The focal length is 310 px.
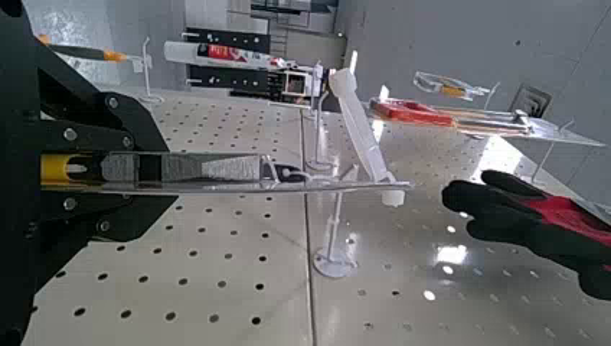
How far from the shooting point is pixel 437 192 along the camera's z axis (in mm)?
396

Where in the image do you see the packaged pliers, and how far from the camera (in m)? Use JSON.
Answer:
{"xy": [216, 170], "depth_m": 0.109}

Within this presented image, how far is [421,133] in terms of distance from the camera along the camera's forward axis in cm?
56.5

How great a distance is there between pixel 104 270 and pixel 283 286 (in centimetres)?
13.6

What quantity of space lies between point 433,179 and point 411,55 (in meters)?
3.143

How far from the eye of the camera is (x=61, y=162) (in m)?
0.092

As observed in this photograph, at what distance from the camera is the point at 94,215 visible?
0.099 metres

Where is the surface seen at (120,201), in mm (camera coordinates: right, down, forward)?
(-63, 9, 105)

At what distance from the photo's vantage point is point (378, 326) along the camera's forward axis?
0.742ft

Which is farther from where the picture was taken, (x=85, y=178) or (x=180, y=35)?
(x=180, y=35)

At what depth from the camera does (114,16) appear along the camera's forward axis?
2.481m

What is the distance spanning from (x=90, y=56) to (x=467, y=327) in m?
0.608

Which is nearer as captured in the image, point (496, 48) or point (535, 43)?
point (535, 43)

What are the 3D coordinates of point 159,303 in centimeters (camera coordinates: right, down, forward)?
(-10.4, 9.1, 21.8)

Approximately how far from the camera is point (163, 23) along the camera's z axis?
135.54 inches

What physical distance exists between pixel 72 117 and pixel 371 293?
22.6 cm

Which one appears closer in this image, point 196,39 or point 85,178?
point 85,178

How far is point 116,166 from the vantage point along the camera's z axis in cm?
10.0
